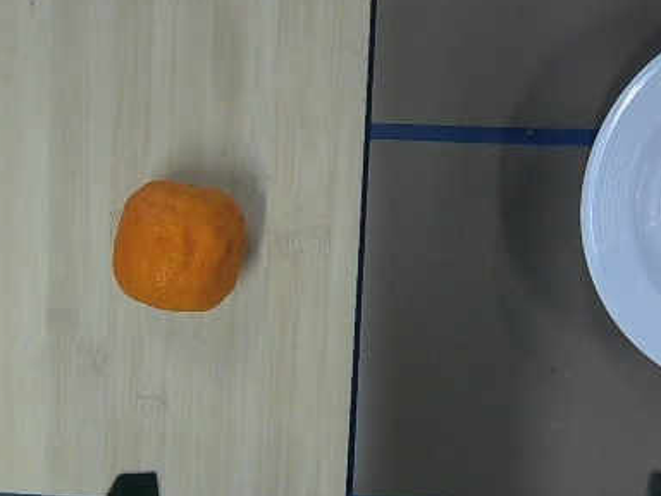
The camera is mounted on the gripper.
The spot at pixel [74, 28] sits 47 centimeters from the camera.
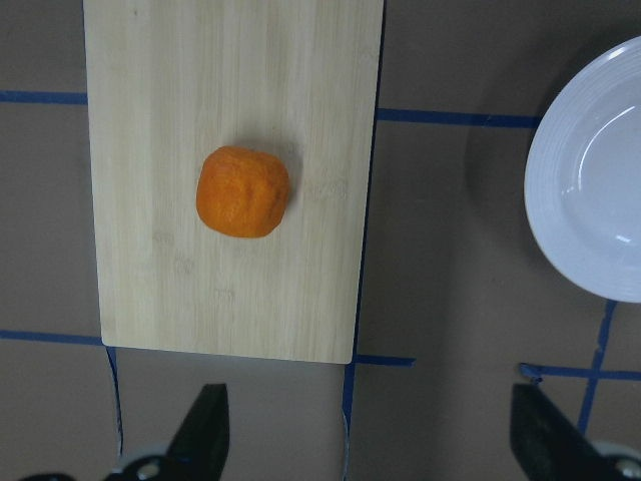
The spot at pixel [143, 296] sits 44 centimeters from the camera.
